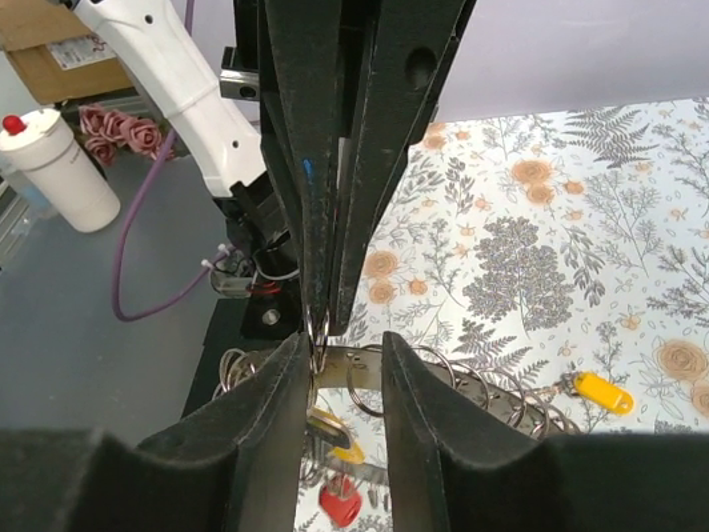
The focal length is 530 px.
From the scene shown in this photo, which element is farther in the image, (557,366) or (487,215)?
(487,215)

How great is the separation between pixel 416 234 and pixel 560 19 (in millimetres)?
341

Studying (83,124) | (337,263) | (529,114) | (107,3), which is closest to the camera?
(337,263)

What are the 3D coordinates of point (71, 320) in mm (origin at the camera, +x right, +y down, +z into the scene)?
(-356, 69, 649)

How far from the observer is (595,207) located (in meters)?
0.58

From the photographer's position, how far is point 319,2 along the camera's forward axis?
4.87 inches

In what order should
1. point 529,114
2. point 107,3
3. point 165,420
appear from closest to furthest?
point 107,3
point 165,420
point 529,114

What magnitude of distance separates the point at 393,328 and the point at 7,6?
2.658 ft

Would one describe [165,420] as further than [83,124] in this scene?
No

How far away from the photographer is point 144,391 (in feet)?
1.81

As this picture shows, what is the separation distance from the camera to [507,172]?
25.40 inches

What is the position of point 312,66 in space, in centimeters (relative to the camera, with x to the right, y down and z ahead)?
(-1.1, -5.0, 13.2)

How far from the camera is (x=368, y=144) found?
0.14 metres

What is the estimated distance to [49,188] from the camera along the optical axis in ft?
2.27

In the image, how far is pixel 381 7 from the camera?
0.13m

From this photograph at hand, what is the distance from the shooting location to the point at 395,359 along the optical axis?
0.386 feet

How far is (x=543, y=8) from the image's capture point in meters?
0.66

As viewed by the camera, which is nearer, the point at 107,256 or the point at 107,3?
the point at 107,3

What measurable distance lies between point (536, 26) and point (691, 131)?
0.23 meters

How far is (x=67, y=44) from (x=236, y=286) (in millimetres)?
585

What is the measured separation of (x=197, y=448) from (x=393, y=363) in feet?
0.18

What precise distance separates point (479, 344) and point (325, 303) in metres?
0.37

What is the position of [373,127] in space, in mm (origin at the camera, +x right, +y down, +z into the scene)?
(5, -37, 141)
